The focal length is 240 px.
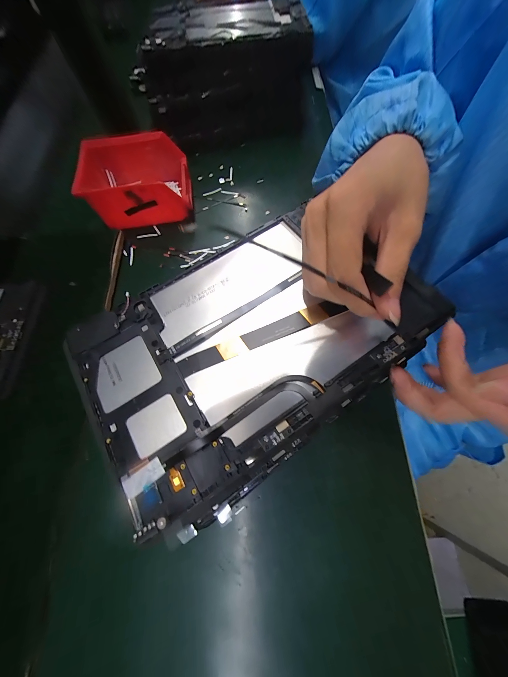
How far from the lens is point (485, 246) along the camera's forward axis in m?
0.207

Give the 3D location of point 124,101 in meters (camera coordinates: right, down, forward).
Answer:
(-0.245, -0.447, 0.453)

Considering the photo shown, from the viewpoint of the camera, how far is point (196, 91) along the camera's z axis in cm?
37.6

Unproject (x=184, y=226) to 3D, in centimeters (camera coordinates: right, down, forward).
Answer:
(-10.9, -17.5, 37.5)

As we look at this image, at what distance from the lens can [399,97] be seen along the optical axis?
0.149m

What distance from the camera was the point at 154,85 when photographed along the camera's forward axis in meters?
0.376

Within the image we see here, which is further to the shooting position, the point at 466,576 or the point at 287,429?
the point at 466,576

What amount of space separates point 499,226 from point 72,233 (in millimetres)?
524

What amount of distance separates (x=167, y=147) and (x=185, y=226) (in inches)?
4.89

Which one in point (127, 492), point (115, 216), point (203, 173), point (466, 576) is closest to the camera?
point (127, 492)

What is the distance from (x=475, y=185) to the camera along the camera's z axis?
19.2 cm

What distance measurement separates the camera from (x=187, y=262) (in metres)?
0.353

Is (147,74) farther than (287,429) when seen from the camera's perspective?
Yes

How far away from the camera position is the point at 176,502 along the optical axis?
0.429 feet

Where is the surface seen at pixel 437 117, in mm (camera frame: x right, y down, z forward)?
(114, -137, 149)

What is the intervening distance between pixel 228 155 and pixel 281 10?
207 mm

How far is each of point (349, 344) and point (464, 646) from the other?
1.713ft

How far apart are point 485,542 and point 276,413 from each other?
1.308m

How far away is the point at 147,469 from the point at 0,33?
1.386 m

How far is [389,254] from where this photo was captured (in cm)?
13.9

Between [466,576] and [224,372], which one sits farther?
[466,576]

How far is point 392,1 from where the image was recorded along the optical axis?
1.433ft

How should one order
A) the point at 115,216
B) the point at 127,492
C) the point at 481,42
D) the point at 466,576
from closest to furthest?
1. the point at 127,492
2. the point at 481,42
3. the point at 115,216
4. the point at 466,576
